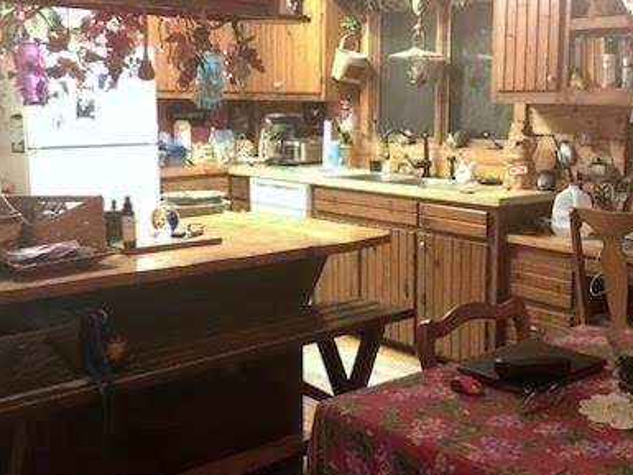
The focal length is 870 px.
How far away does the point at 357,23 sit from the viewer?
5.78 metres

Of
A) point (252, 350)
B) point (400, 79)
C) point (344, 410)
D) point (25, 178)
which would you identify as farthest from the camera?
point (400, 79)

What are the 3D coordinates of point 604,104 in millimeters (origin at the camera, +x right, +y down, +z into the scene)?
(1332, -618, 3954)

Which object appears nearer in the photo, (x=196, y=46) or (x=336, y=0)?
(x=196, y=46)

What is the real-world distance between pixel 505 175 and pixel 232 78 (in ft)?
6.66

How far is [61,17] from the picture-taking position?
3.30 m

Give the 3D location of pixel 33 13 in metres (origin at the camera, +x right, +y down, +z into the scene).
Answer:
(-0.96, -0.76, 3.08)

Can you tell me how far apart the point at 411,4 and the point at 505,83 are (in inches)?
45.2

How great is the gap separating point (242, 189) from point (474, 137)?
159 centimetres

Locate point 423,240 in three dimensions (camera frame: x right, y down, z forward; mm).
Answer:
(571, 18, 4640)

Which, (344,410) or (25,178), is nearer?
(344,410)

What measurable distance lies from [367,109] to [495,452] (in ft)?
14.3

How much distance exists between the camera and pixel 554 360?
6.85ft

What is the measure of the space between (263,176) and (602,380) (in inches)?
146

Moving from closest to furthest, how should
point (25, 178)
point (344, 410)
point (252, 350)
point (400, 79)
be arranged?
1. point (344, 410)
2. point (252, 350)
3. point (25, 178)
4. point (400, 79)

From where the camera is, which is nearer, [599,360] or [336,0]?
[599,360]

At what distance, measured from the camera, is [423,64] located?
17.4ft

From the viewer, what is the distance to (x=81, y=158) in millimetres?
4768

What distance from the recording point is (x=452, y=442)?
67.8 inches

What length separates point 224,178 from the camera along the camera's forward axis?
585cm

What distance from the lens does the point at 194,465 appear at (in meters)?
3.20

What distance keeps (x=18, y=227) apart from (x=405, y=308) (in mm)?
1429

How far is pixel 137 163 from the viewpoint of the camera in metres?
5.03
